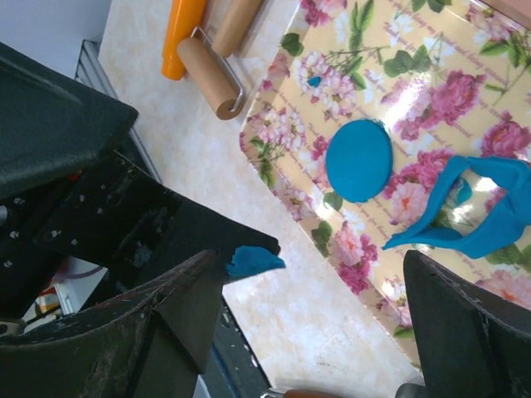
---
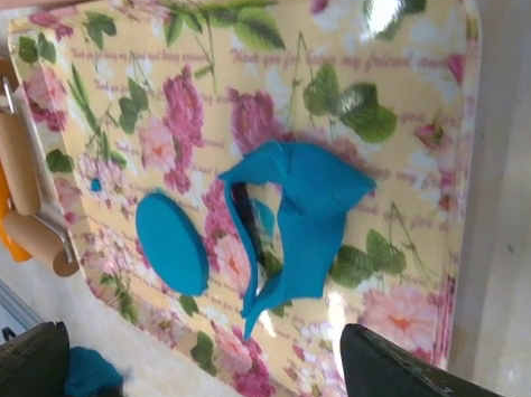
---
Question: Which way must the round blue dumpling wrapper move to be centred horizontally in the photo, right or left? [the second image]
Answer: right

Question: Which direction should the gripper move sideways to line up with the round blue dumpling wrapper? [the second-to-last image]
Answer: right

